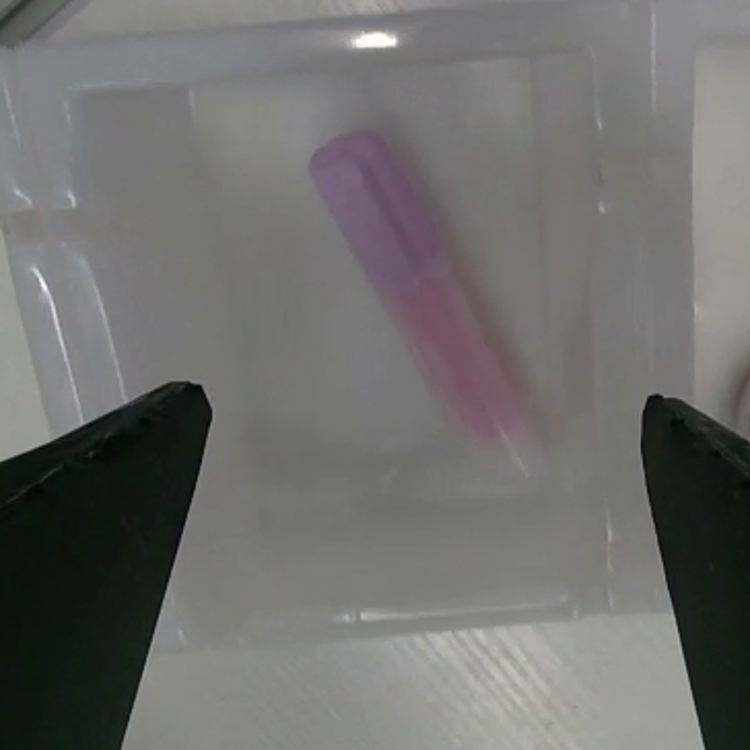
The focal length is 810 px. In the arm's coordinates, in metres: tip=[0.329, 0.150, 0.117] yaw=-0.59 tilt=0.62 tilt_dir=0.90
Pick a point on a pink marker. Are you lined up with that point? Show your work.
Pink marker: pixel (371, 196)
Spot straight below the gripper: (414, 289)
Offset right in the image: about -0.013 m
Offset up in the image: about 0.028 m
Image right, in the arm's axes = (cos(yaw), sin(yaw)) = (cos(-0.59), sin(-0.59)) = (0.831, -0.556)
Image up, in the arm's axes = (-sin(yaw), cos(yaw)) = (0.556, 0.831)
Move = offset right * image right + offset up * image up = -0.013 * (0.831, -0.556) + 0.028 * (0.556, 0.831) = (0.005, 0.030) m
Target = tip + move = (0.329, 0.150) + (0.005, 0.030) = (0.334, 0.180) m
Distance to move = sqrt(0.005^2 + 0.030^2) = 0.030 m
Lined up (within 0.02 m)? 0.030 >= 0.02, so no
